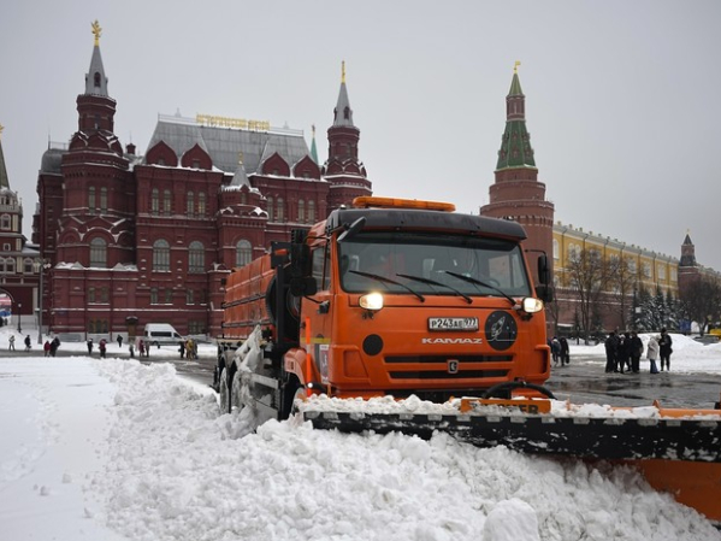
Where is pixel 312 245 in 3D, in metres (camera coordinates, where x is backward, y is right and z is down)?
(-7.64, -0.54, -0.28)

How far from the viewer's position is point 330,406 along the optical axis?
534 centimetres

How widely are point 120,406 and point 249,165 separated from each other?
62.2 metres

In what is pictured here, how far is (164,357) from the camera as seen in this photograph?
140ft

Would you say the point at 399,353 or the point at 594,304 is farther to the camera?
the point at 594,304

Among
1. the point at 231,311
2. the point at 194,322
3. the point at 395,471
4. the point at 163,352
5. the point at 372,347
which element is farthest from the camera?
the point at 194,322

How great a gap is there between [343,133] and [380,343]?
7040 cm

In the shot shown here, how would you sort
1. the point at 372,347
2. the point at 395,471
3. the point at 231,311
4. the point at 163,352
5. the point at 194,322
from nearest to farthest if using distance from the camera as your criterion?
the point at 395,471 < the point at 372,347 < the point at 231,311 < the point at 163,352 < the point at 194,322

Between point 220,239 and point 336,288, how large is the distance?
60727mm

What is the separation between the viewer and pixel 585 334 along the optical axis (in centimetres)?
6461

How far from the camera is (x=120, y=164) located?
6525cm

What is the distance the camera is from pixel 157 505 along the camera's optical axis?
556cm

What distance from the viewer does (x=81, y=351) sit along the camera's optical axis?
48115 mm

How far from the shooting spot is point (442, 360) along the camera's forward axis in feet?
21.3

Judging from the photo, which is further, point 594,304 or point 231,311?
point 594,304

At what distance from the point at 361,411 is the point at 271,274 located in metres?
4.62

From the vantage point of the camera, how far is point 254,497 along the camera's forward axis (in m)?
4.77

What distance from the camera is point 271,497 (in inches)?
185

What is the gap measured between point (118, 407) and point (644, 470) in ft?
35.9

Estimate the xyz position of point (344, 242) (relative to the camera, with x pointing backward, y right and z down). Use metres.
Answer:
(-6.88, -0.16, -0.28)

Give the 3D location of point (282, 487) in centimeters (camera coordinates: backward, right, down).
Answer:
(-474, -54, 150)

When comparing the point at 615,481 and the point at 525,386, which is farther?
the point at 525,386

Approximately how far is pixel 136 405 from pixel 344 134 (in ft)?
210
